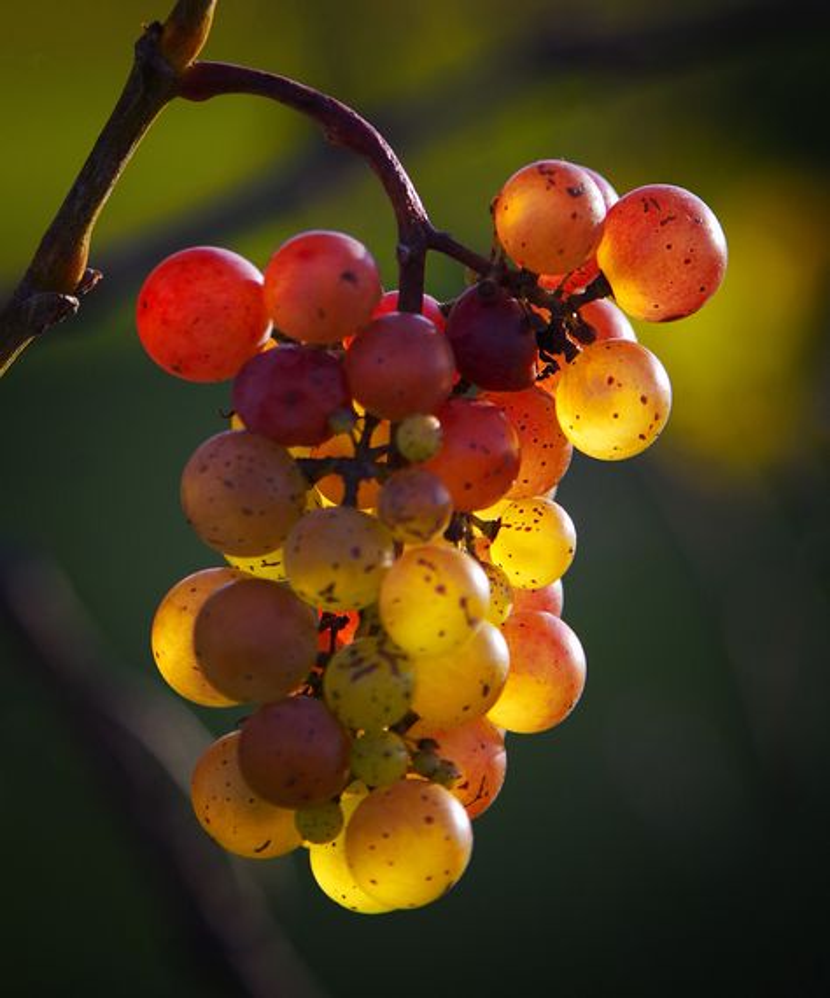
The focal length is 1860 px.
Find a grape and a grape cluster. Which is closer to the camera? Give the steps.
Grape: pixel (181, 636), depth ≈ 22.6 cm
Grape cluster: pixel (401, 517), depth ≈ 19.8 cm
Comparison: 19.8 < 22.6
Closer: grape cluster
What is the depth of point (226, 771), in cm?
22.0
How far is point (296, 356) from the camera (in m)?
0.209
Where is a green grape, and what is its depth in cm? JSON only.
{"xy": [408, 843], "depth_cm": 20.5}
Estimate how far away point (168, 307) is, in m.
0.218
